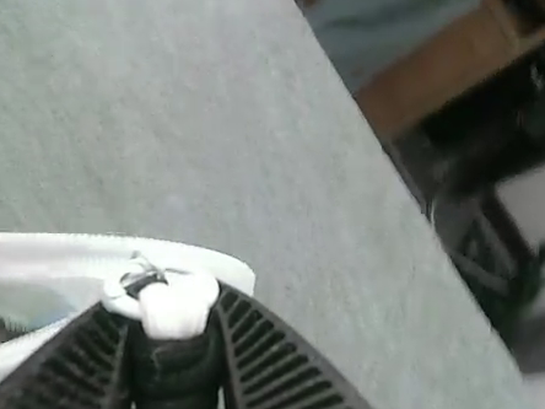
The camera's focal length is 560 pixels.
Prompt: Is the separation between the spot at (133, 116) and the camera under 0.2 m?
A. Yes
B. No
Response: B

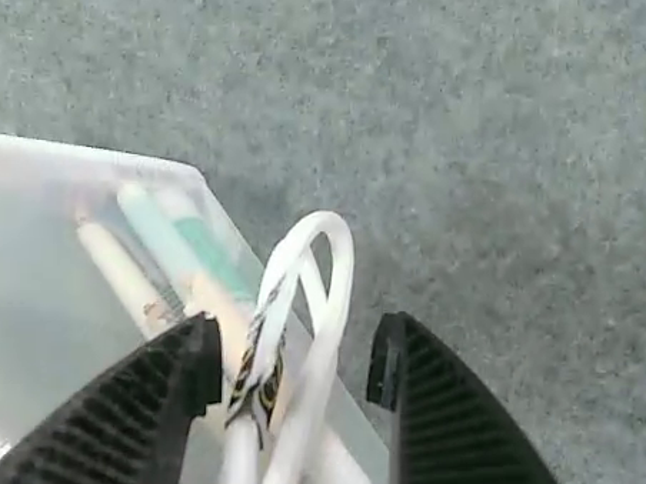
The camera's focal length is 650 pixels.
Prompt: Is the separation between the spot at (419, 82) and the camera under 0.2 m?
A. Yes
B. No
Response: B

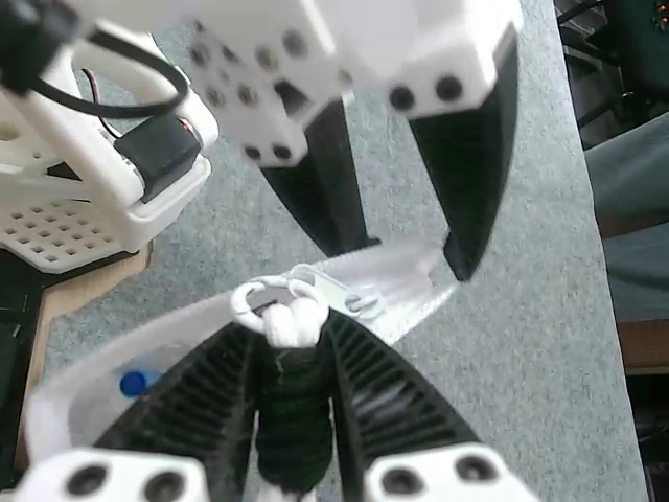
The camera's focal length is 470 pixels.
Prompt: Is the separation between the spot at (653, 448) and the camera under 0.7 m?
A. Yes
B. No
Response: B

